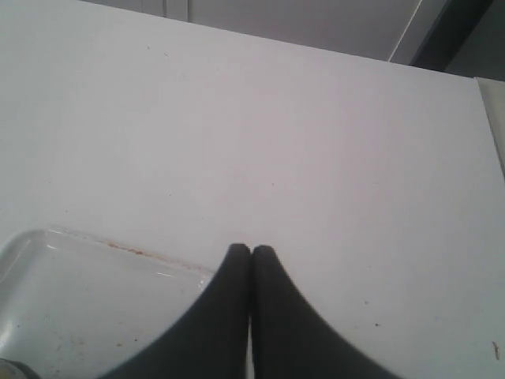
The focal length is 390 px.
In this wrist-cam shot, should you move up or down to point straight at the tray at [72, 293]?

down

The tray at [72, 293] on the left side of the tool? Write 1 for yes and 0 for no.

1

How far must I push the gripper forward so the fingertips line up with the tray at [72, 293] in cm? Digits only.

16.5

